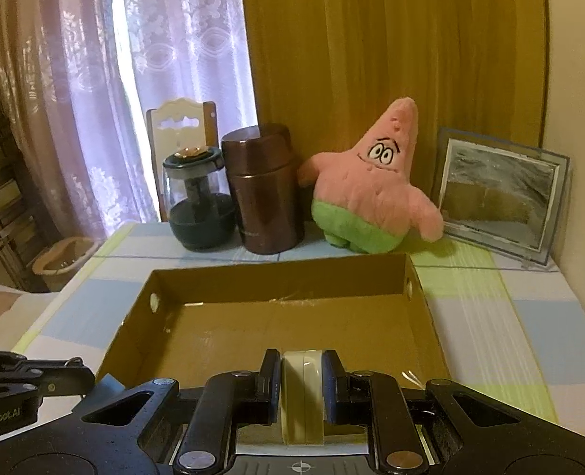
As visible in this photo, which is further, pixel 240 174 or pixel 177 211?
pixel 177 211

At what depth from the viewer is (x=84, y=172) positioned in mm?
1634

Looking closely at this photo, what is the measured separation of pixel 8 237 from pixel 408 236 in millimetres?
2138

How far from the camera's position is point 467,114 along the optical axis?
508mm

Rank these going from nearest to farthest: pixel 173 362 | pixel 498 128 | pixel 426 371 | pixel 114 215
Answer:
pixel 426 371 → pixel 173 362 → pixel 498 128 → pixel 114 215

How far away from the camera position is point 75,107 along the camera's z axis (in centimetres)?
144.9

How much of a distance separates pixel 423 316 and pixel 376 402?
294mm

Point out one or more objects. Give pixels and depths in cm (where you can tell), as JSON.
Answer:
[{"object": "brown canister", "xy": [264, 186], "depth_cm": 52.4}, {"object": "dark glass jar", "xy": [199, 196]}, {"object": "checked tablecloth", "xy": [538, 323], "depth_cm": 36.1}, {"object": "Patrick Star plush", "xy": [372, 191], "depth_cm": 47.5}]

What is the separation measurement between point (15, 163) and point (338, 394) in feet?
7.896

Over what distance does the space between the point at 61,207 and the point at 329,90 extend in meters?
1.925

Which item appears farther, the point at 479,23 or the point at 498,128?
the point at 498,128

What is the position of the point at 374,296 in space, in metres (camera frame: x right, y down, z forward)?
(0.107, 0.076, 0.448)

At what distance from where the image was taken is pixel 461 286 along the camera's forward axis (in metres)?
0.445

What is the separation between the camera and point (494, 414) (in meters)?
0.065

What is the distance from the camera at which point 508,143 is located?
46.0 centimetres

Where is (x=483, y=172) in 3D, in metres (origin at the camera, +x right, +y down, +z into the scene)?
(0.294, -0.107, 0.491)

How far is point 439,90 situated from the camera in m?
0.500

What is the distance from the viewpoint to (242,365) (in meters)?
0.374
